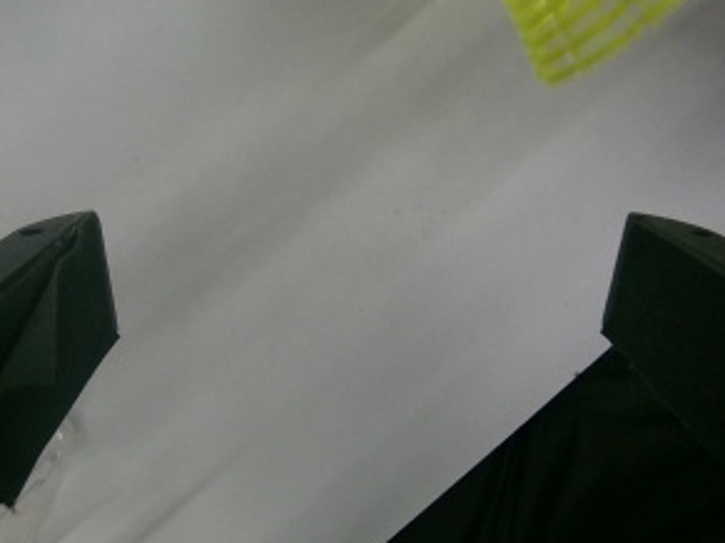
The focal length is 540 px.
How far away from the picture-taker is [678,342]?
82 mm

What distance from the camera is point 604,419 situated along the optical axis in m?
0.31

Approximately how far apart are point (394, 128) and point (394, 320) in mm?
63

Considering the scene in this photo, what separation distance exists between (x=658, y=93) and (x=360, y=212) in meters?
0.11

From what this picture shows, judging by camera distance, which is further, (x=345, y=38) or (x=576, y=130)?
(x=576, y=130)

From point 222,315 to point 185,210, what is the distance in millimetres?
35

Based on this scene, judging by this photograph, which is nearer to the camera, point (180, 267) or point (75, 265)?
point (75, 265)

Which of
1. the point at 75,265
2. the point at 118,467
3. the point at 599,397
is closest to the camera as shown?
the point at 75,265

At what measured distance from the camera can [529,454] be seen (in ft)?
0.99

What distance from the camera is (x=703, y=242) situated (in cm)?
8.2

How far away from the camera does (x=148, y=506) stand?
18.1cm

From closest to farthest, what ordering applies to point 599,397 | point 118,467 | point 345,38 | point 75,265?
point 75,265, point 345,38, point 118,467, point 599,397

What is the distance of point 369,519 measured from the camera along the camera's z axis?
20.8 centimetres

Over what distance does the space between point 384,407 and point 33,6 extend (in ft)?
0.52

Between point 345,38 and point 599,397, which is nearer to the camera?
point 345,38

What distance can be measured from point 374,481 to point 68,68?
169 millimetres

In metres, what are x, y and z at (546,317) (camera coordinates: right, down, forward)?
(0.067, 0.017, 0.200)

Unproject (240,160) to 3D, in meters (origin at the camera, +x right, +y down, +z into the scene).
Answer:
(-0.036, -0.032, 0.155)

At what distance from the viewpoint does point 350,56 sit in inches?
6.09

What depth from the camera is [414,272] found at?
181 mm

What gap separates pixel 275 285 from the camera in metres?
0.17

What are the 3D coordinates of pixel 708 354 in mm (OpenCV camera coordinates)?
(48, 12, 77)

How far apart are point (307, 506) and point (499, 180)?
0.14 m
